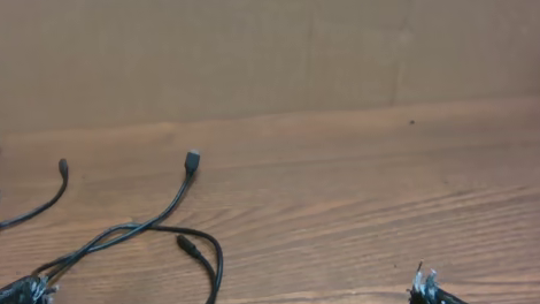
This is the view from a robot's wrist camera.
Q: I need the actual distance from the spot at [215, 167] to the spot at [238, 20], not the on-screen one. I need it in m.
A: 0.230 m.
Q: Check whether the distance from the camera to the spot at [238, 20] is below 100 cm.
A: Yes.
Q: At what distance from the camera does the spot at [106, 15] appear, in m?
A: 0.524 m.
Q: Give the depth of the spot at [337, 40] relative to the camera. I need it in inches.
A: 23.5 in.
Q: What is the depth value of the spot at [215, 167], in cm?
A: 47.9 cm.
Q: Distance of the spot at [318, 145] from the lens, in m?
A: 0.529 m.
